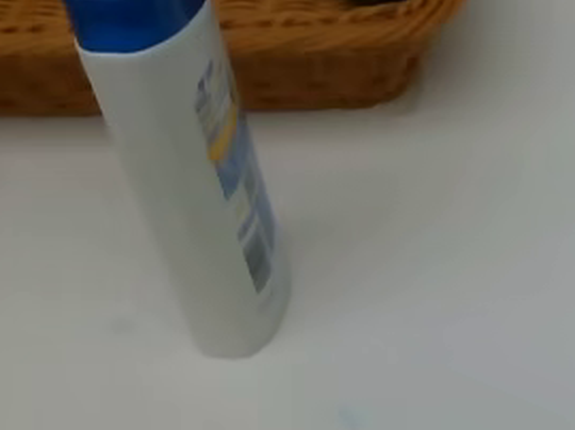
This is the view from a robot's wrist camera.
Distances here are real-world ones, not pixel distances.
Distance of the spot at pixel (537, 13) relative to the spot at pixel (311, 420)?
232 mm

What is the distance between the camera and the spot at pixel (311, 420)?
453 mm

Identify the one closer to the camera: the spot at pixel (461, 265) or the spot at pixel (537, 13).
The spot at pixel (461, 265)

